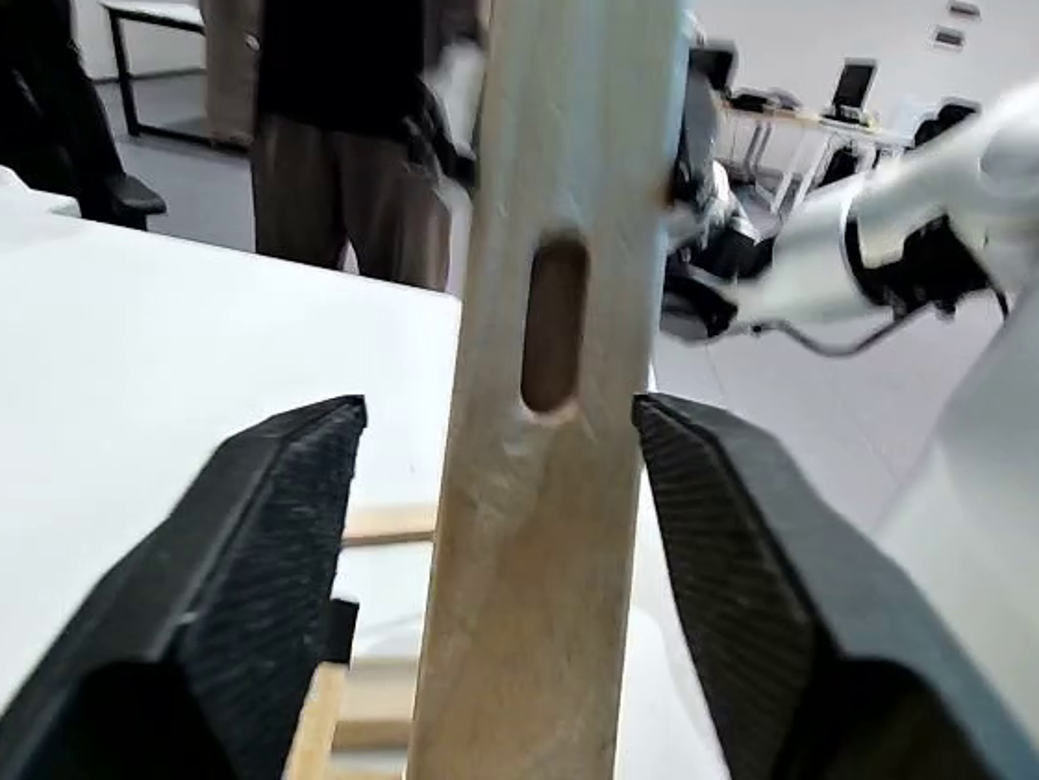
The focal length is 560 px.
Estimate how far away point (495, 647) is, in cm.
10.9
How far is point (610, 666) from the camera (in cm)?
10.9
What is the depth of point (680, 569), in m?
0.08
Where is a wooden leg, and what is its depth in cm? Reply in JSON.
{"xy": [530, 584], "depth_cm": 10.8}
